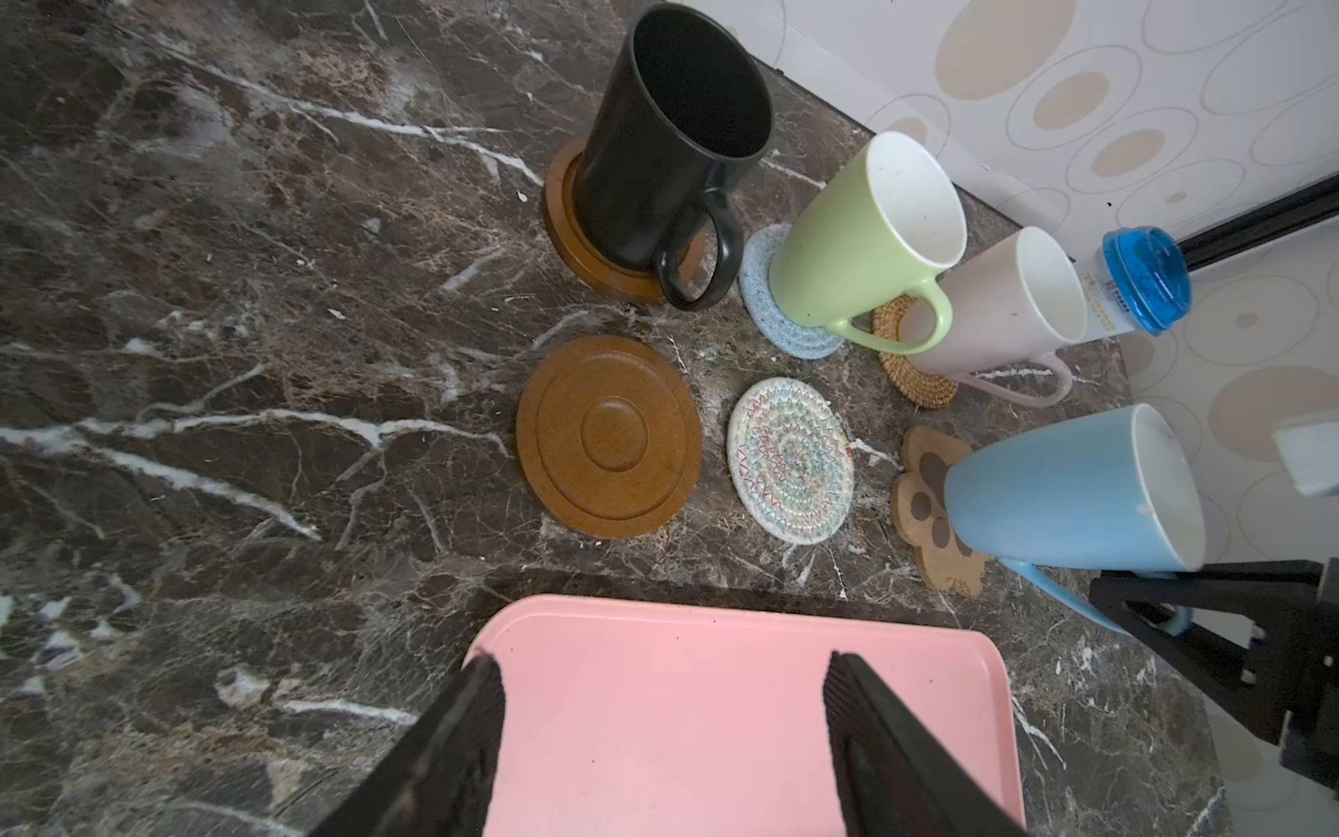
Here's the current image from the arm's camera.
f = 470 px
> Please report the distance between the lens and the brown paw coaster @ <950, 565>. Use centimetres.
36.1
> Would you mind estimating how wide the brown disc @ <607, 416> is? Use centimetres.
10.7
